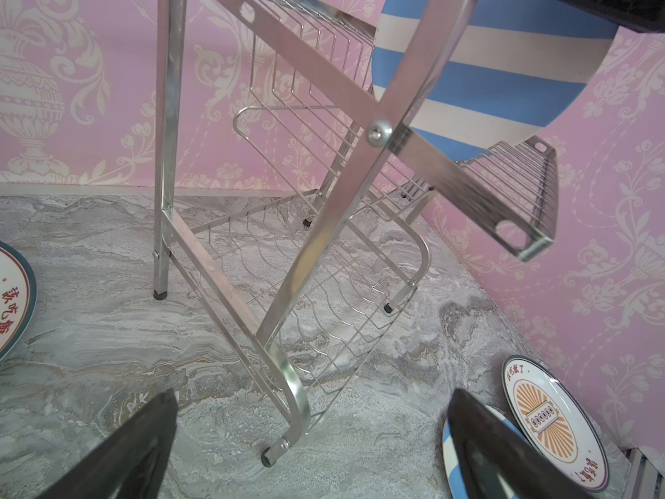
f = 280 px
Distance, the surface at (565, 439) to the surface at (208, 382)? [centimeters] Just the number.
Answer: 61.1
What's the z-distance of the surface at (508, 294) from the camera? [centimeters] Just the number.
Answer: 77.2
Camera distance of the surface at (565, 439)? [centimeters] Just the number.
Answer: 52.6
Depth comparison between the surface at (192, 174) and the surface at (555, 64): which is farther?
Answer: surface at (192, 174)
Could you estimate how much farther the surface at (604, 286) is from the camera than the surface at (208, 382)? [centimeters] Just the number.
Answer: 31.4
